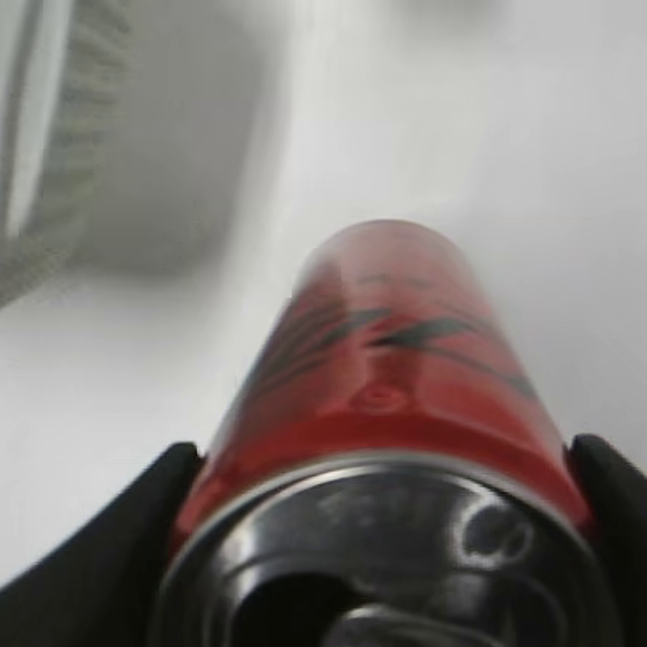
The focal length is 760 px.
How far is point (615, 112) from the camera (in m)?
0.31
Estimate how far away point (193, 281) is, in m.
0.32
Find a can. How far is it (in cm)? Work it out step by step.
Pixel: (385, 581)
Edge pixels: (196, 482), (573, 482)
Apparent size = 573 - 196 = 377 px
Actual size ≈ 4.5 cm
Distance = focal length * actual size / apparent size = 760 * 4.5 / 377 = 9.1 cm
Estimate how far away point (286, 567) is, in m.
0.08
